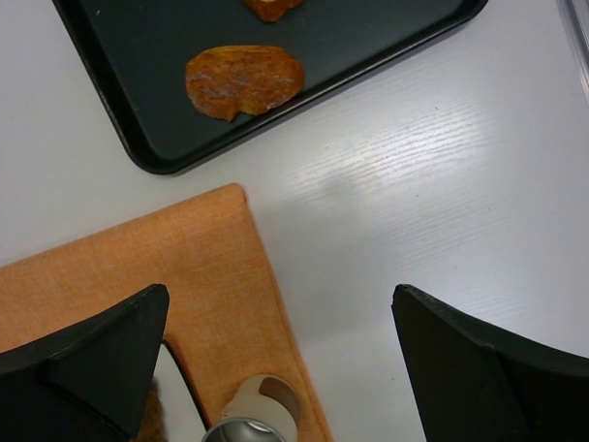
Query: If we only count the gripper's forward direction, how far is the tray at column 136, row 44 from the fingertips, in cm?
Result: 29 centimetres
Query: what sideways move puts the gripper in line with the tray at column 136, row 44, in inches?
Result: Left by 5 inches
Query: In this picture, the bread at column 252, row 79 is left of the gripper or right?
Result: Left
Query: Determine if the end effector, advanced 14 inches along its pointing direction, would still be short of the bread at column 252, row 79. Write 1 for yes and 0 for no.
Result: 0
